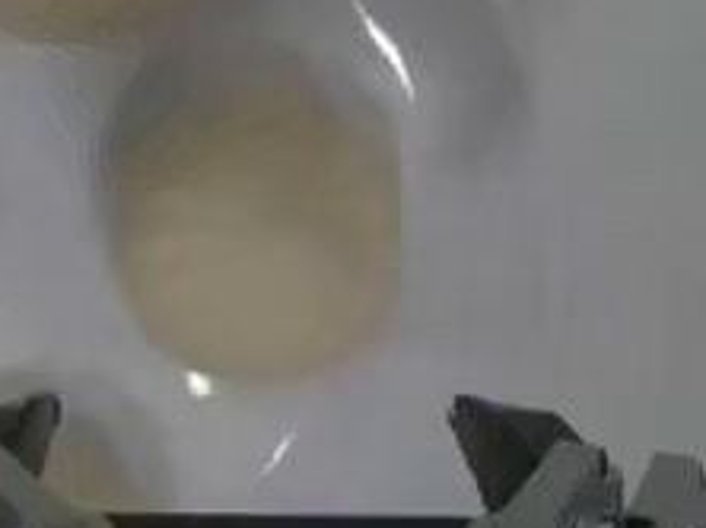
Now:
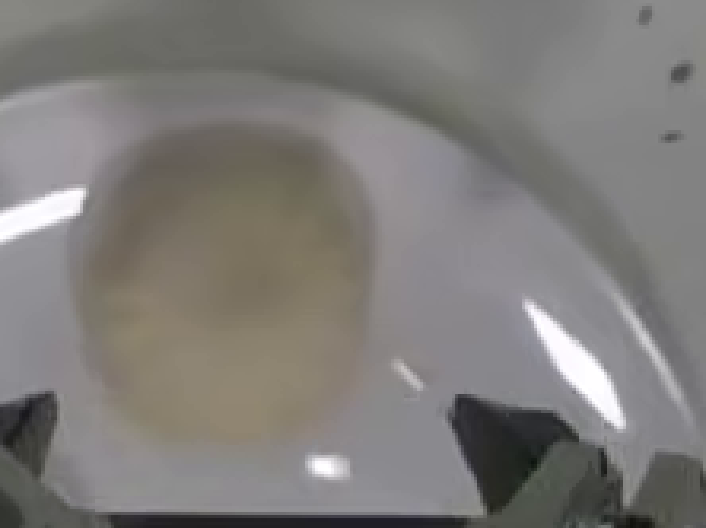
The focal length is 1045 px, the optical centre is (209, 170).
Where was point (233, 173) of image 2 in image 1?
out of view
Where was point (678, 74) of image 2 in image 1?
out of view
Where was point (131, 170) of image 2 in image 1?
out of view
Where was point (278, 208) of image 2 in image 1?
out of view
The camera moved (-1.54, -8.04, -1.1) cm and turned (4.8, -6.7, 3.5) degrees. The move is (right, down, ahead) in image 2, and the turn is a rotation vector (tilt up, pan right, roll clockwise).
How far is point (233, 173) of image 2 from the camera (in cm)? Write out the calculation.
Same point in image 1: out of view, so can't triangulate
Depth ≈ 30.0 cm
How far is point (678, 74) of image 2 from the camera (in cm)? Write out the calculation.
Same point in image 1: out of view, so can't triangulate
Depth ≈ 33.3 cm
